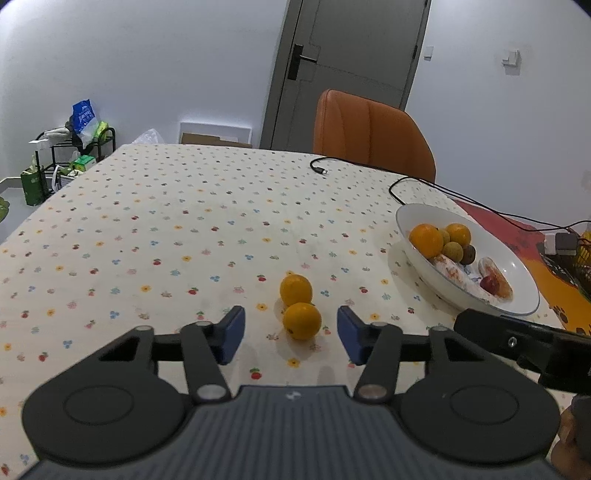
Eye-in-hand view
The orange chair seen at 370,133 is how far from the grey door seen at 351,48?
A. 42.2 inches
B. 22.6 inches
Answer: A
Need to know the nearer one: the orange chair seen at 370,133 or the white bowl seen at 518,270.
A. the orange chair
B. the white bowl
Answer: B
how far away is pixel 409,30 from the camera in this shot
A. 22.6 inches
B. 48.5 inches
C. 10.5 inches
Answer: B
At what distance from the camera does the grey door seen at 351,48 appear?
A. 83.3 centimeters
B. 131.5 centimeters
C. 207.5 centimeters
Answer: B
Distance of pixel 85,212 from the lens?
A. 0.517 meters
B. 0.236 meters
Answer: B
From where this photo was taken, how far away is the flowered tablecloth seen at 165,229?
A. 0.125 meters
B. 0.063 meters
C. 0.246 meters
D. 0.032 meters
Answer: C
